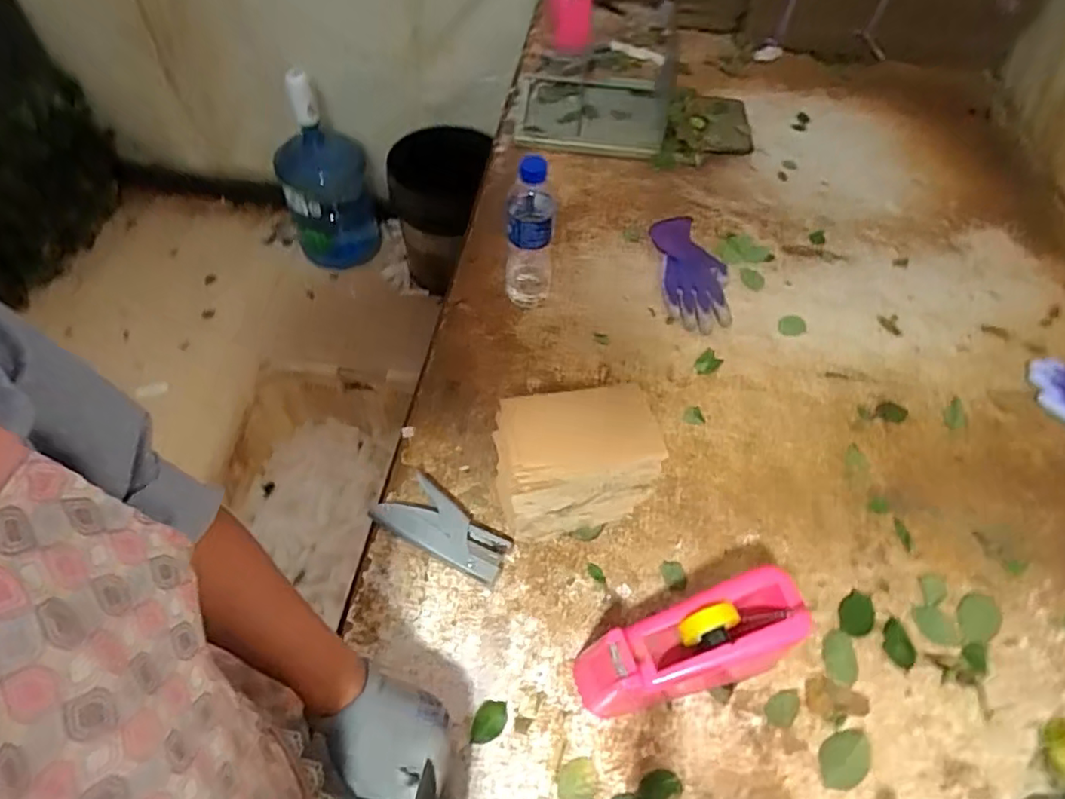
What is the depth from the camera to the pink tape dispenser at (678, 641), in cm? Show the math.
Edge pixels: (579, 697), (803, 601)
Actual span across the line of sight: about 22.4 cm
Span in pixels = sqrt((803 - 579)^2 + (697 - 601)^2) = 244 px
Focal length: about 600 px
Distance = focal length * actual span / span in pixels = 600 * 22.4 / 244 = 55.1 cm
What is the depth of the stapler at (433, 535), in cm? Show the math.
Edge pixels: (374, 505), (494, 583)
Actual span across the line of sight: about 15.5 cm
Span in pixels = sqrt((494 - 374)^2 + (583 - 505)^2) = 143 px
Distance = focal length * actual span / span in pixels = 600 * 15.5 / 143 = 65.0 cm
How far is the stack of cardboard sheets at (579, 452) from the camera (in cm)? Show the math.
Edge pixels: (496, 454), (668, 454)
Actual span across the line of sight: about 17.9 cm
Span in pixels = 668 - 496 = 172 px
Distance = focal length * actual span / span in pixels = 600 * 17.9 / 172 = 62.4 cm
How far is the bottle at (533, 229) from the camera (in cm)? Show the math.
Edge pixels: (534, 153), (525, 306)
Actual span across the line of sight: about 19.6 cm
Span in pixels = sqrt((534 - 525)^2 + (306 - 153)^2) = 153 px
Distance = focal length * actual span / span in pixels = 600 * 19.6 / 153 = 76.9 cm
